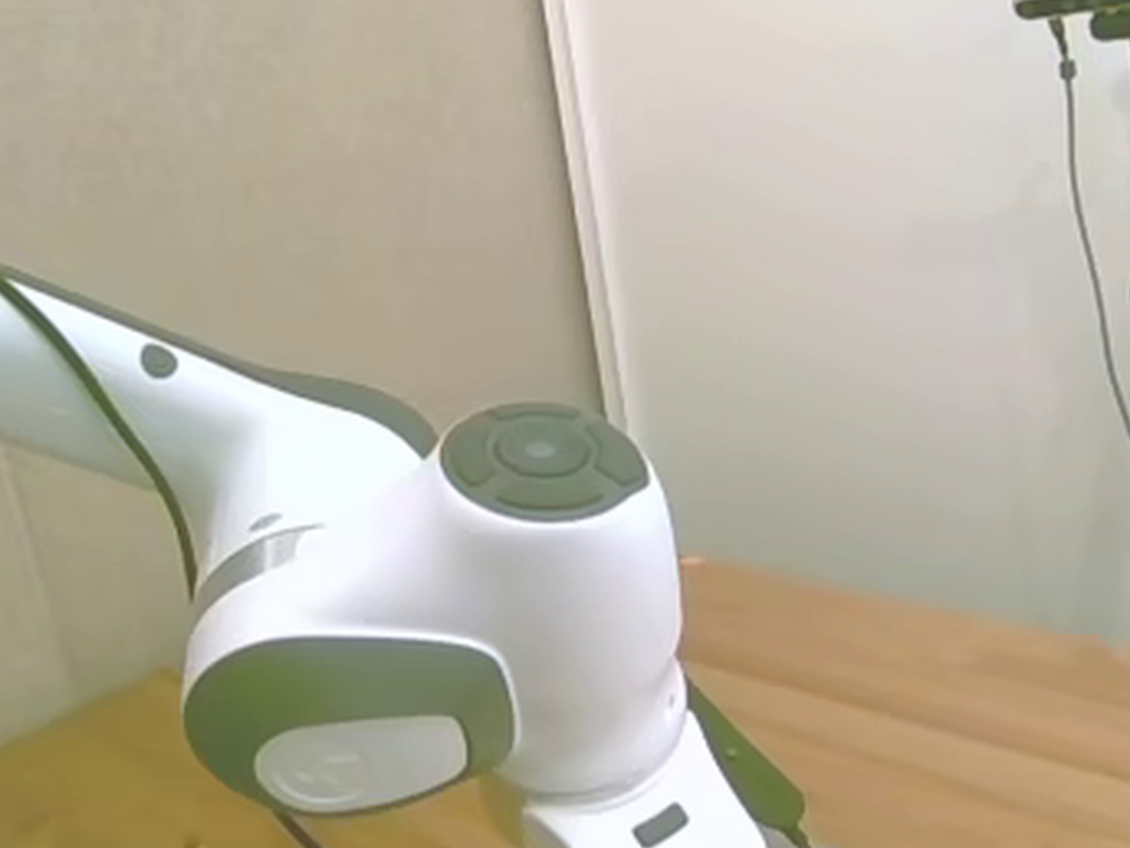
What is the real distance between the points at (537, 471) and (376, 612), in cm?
7.0
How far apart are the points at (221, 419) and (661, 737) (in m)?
0.209
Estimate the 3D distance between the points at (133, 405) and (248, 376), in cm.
4.7
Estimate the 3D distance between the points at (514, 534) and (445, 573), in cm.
2.8
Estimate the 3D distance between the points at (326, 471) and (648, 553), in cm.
13.2
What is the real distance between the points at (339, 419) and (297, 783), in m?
0.145
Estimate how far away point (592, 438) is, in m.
0.446
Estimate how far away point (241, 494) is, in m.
0.485
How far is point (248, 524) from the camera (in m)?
0.468
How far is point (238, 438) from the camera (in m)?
0.503
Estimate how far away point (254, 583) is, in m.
0.437
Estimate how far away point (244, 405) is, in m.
0.503
